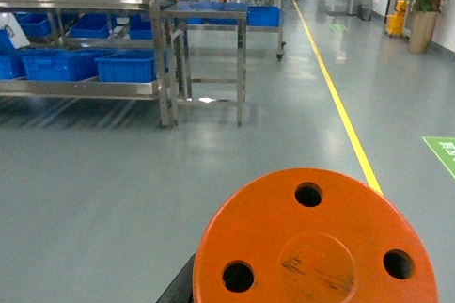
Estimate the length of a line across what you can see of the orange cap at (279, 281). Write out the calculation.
Actual size ≈ 4.4 cm
Edges: (194, 281), (434, 281)
Apparent size = 434 - 194 = 240 px
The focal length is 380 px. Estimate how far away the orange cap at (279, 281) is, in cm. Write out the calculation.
Distance = focal length × actual size / apparent size = 380 × 4.4 / 240 = 7.0 cm
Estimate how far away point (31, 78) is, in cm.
244.1
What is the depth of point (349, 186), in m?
0.072
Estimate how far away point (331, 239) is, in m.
0.068
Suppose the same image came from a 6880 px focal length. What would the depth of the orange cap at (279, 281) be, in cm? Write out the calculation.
Distance = focal length × actual size / apparent size = 6880 × 4.4 / 240 = 126.1 cm
